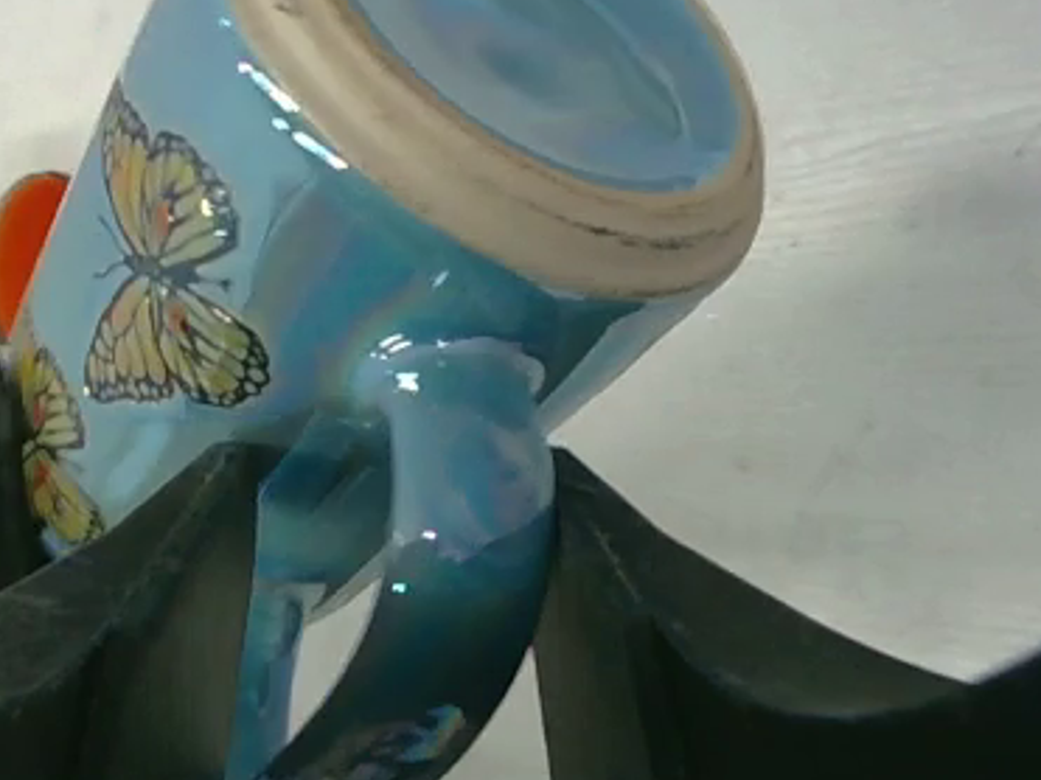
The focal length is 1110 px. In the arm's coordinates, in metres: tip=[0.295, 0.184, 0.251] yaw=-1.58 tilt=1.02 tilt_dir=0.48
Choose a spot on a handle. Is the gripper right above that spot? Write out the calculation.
Handle: at (467, 556)
Going straight down, the gripper lands at: (387, 460)
Gap right in the picture ≈ 0.029 m
Gap up in the picture ≈ -0.005 m
Picture right, in the arm's axes = (cos(yaw), sin(yaw)) = (cos(-1.58), sin(-1.58)) = (-0.009, -1.000)
Picture up, in the arm's axes = (-sin(yaw), cos(yaw)) = (1.000, -0.009)
Move = gap right × picture right + gap up × picture up = 0.029 × (-0.009, -1.000) + (-0.005) × (1.000, -0.009) = (-0.005, -0.029) m
Goal = tip + move = (0.295, 0.184) + (-0.005, -0.029) = (0.290, 0.155) m
Length of the move = √((-0.005)² + (-0.029)²) = 0.029 m
Lined up (within 0.02 m)? 0.029 ≥ 0.02, so no
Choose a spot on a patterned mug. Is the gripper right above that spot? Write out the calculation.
Patterned mug: at (425, 158)
Going straight down, the gripper lands at: (387, 460)
Gap right in the picture ≈ 0.024 m
Gap up in the picture ≈ 0.036 m
Picture right, in the arm's axes = (cos(yaw), sin(yaw)) = (cos(-1.58), sin(-1.58)) = (-0.009, -1.000)
Picture up, in the arm's axes = (-sin(yaw), cos(yaw)) = (1.000, -0.009)
Move = gap right × picture right + gap up × picture up = 0.024 × (-0.009, -1.000) + 0.036 × (1.000, -0.009) = (0.036, -0.024) m
Goal = tip + move = (0.295, 0.184) + (0.036, -0.024) = (0.331, 0.160) m
Length of the move = √(0.036² + (-0.024)²) = 0.043 m
Lined up (within 0.02 m)? 0.043 ≥ 0.02, so no
